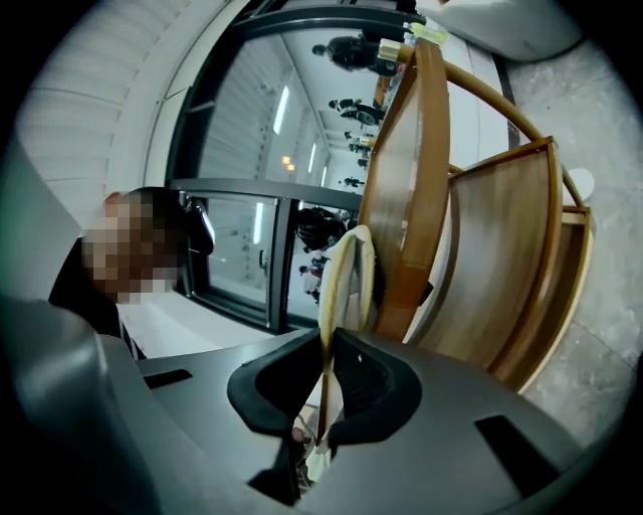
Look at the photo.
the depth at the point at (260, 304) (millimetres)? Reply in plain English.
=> The distance between the lens and the point at (260, 304) is 1031 millimeters.
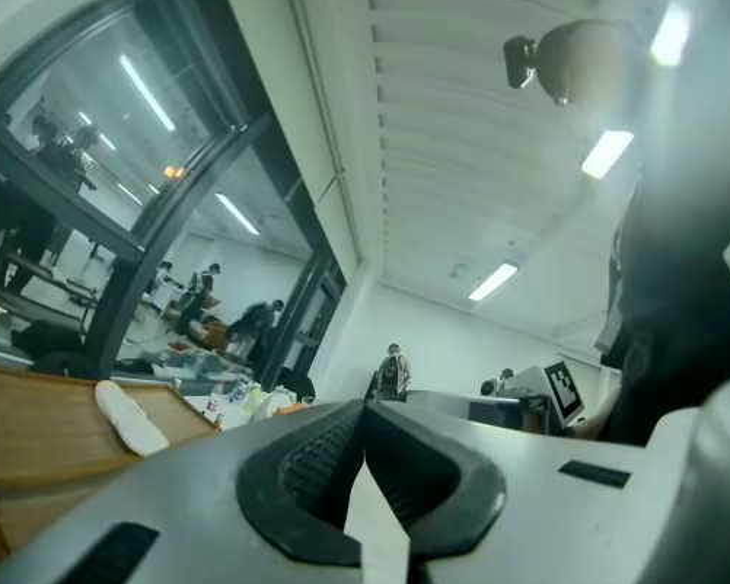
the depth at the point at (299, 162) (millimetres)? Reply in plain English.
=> The distance between the lens and the point at (299, 162) is 1349 millimeters.
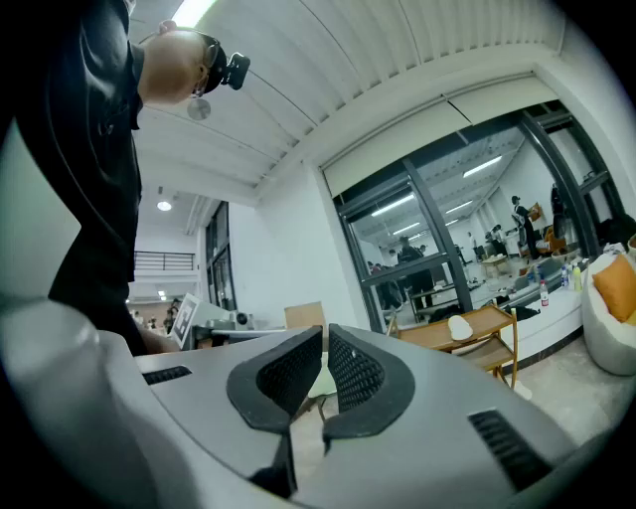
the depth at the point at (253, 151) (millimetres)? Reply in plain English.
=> The distance between the lens and the point at (253, 151) is 1574 millimeters.
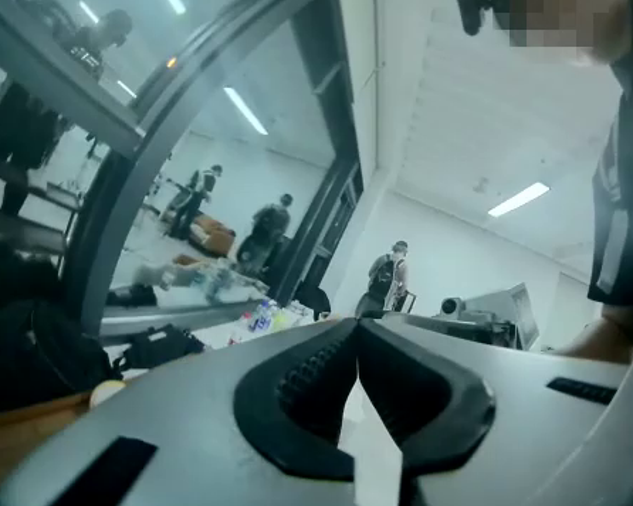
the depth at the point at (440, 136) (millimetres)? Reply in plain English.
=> The distance between the lens and the point at (440, 136) is 2023 millimeters.
